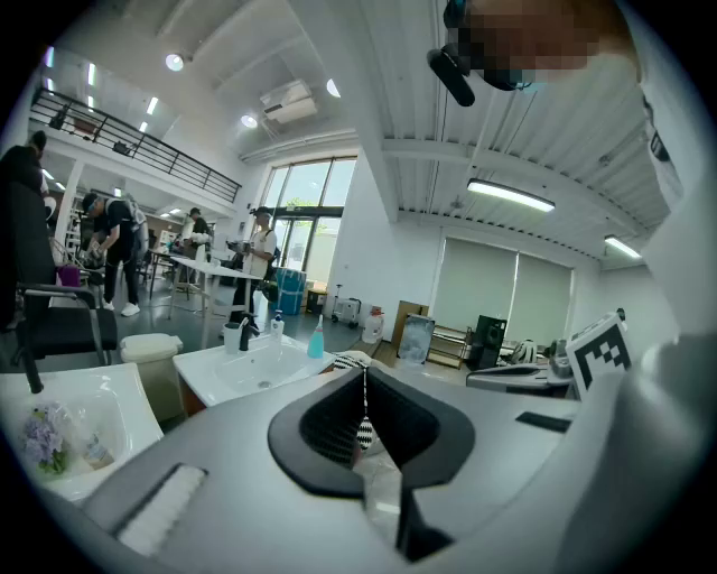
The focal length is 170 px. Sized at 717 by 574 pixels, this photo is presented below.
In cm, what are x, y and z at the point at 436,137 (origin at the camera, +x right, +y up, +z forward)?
(81.5, 157.8, 137.3)

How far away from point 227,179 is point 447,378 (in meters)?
8.068

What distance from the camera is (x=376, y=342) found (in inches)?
111.23

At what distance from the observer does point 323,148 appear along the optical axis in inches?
160.55

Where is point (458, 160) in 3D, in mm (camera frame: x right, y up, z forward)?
(1039, 1307, 1395)

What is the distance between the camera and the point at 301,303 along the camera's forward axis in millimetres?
3583

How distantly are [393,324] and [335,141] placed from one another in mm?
5123

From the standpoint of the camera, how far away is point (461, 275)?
3.118m

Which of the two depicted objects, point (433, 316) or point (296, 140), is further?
point (296, 140)

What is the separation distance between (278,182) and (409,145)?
201.29 inches

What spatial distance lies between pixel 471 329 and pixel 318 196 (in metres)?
4.904

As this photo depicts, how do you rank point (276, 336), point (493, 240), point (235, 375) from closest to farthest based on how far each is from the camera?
point (235, 375)
point (276, 336)
point (493, 240)

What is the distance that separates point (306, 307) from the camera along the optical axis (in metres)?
3.626

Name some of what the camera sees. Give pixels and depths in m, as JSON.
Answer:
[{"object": "blue spray bottle", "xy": [316, 341], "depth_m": 0.786}, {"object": "sink", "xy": [242, 377], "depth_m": 0.506}]

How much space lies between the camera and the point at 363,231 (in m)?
3.629

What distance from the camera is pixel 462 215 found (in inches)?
114.12

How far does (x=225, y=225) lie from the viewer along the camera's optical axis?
502.8 cm

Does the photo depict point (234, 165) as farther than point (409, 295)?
Yes
